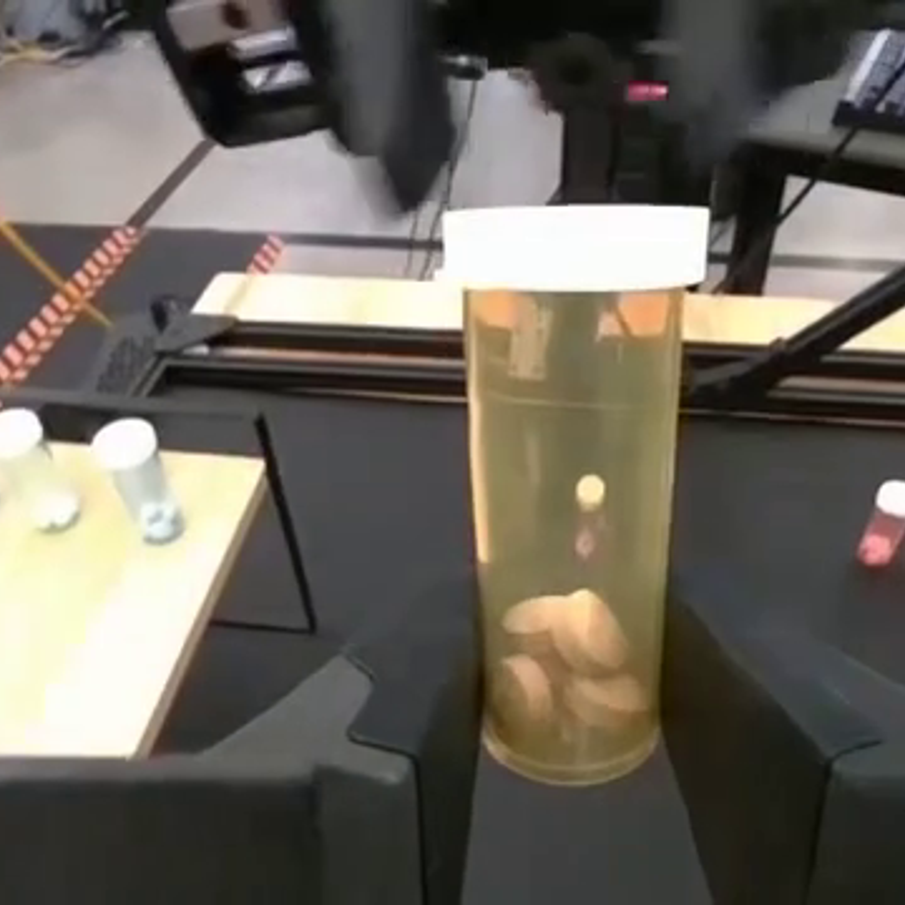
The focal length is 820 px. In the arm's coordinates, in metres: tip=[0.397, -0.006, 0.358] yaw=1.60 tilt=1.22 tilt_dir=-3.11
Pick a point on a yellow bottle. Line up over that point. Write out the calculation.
Yellow bottle: at (576, 504)
Spot straight below the gripper: (569, 602)
Gap right in the image ≈ 0.000 m
Gap up in the image ≈ -0.008 m, after correcting for the viewing angle (in raw pixels, the point is above the landing spot)
Image right, in the arm's axes = (cos(yaw), sin(yaw)) = (cos(1.60), sin(1.60)) = (-0.029, 1.000)
Image up, in the arm's axes = (-sin(yaw), cos(yaw)) = (-1.000, -0.029)
Move = gap right × image right + gap up × image up = 0.000 × (-0.029, 1.000) + (-0.008) × (-1.000, -0.029) = (0.008, 0.000) m
New position = tip + move = (0.397, -0.006) + (0.008, 0.000) = (0.405, -0.006) m
Distance to move = √(0.008² + 0.000²) = 0.008 m
Lined up already (within 0.02 m)? 0.008 < 0.02, so yes
